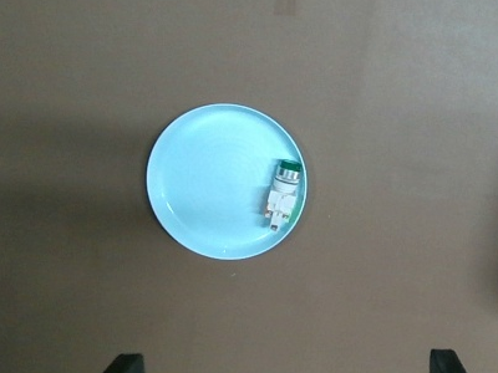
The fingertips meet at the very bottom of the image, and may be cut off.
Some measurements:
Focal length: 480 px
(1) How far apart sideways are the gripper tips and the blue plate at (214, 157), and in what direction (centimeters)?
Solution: 11.4 to the left
